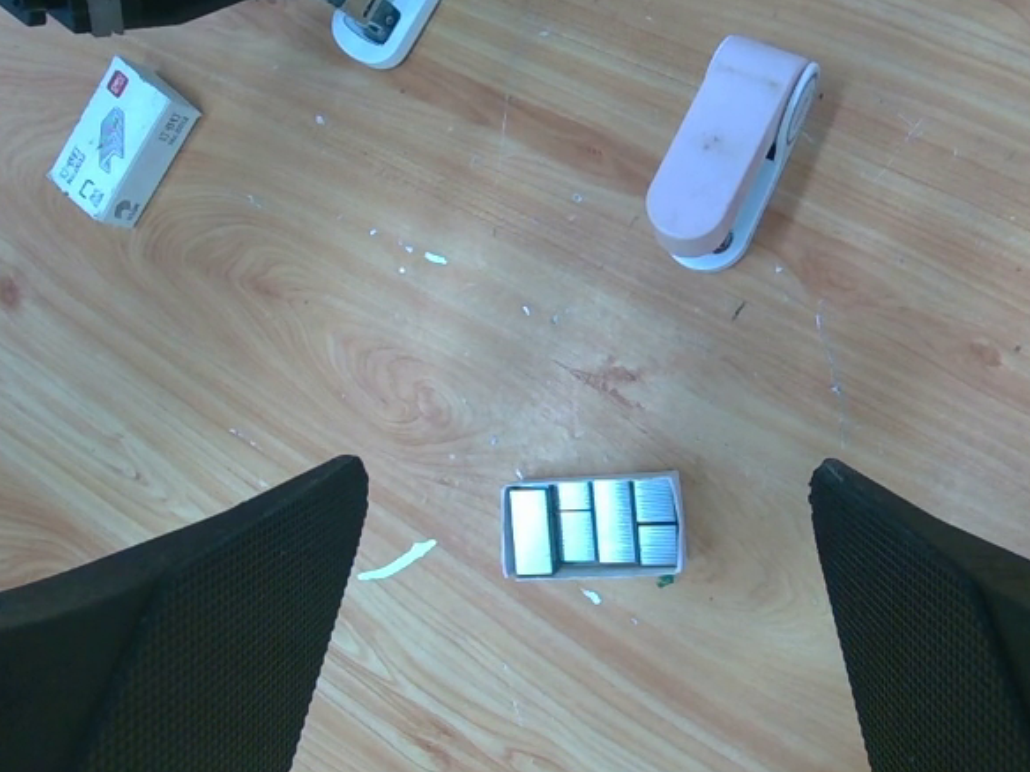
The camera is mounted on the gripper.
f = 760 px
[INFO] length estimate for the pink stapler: 0.062 m
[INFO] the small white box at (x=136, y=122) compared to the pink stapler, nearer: the pink stapler
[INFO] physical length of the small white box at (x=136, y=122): 0.057 m
